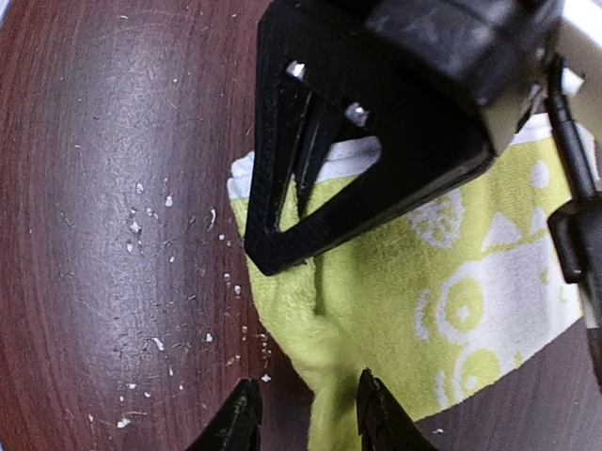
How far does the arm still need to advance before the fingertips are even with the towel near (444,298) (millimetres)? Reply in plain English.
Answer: About 40 millimeters, forward only.
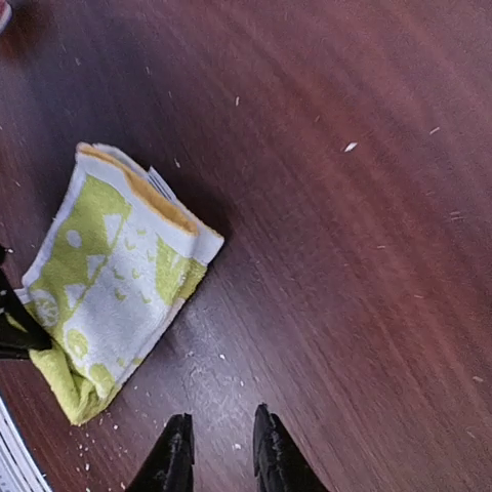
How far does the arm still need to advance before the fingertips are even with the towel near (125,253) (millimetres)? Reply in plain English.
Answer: About 154 millimeters, forward only.
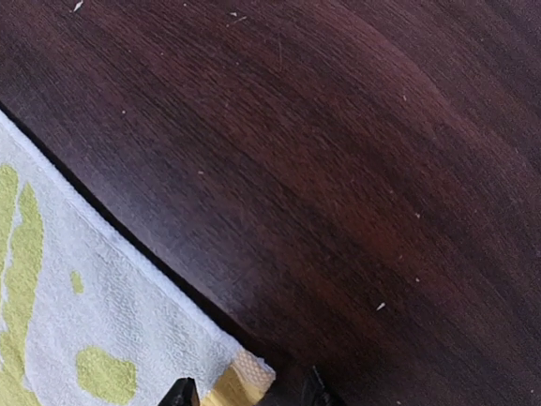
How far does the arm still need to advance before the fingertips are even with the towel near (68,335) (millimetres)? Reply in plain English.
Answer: About 26 millimeters, forward only.
